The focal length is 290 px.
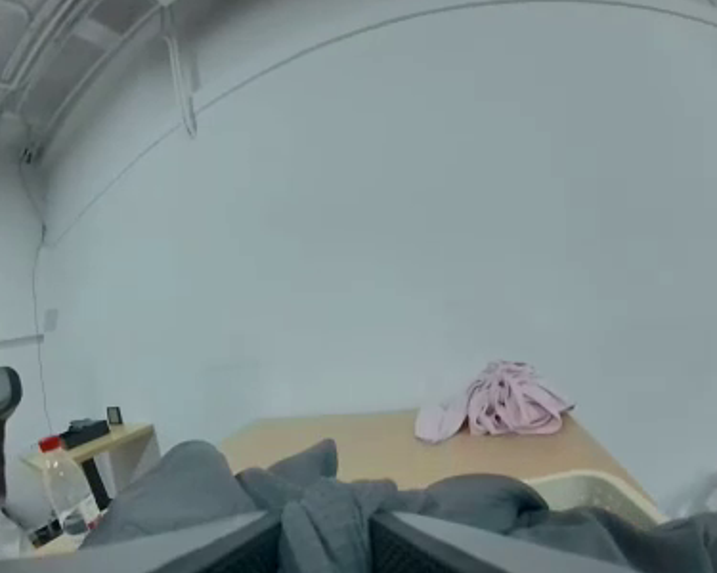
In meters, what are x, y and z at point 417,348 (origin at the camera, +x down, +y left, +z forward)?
(0.192, -0.191, 0.905)

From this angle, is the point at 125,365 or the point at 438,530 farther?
the point at 125,365

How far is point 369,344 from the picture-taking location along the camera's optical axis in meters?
0.943

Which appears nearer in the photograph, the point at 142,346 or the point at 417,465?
the point at 417,465

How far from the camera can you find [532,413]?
545 mm

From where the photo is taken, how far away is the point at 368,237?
97.0cm

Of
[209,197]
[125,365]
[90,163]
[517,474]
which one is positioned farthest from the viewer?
[90,163]

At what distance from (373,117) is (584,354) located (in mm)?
1015

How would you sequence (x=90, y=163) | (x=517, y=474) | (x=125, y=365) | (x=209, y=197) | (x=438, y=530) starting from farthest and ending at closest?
1. (x=90, y=163)
2. (x=125, y=365)
3. (x=209, y=197)
4. (x=517, y=474)
5. (x=438, y=530)

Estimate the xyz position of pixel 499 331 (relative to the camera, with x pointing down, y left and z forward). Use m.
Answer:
(0.121, -0.434, 0.850)

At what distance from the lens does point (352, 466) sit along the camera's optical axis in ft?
1.766

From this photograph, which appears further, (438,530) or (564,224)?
(564,224)

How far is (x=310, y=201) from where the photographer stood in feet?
3.381

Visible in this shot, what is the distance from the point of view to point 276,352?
3.375 ft

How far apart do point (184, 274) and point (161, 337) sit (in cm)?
34.4

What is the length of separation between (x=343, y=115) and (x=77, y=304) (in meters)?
1.945

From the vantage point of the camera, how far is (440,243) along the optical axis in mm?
913

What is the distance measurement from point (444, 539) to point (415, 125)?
1.097 meters

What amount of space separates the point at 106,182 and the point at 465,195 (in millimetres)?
1886

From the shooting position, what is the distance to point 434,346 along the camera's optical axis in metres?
0.891

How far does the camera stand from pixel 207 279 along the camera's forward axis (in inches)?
44.49

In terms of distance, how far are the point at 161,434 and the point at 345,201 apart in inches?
57.55

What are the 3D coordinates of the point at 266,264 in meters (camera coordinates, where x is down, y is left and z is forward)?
(-0.090, 0.336, 1.058)
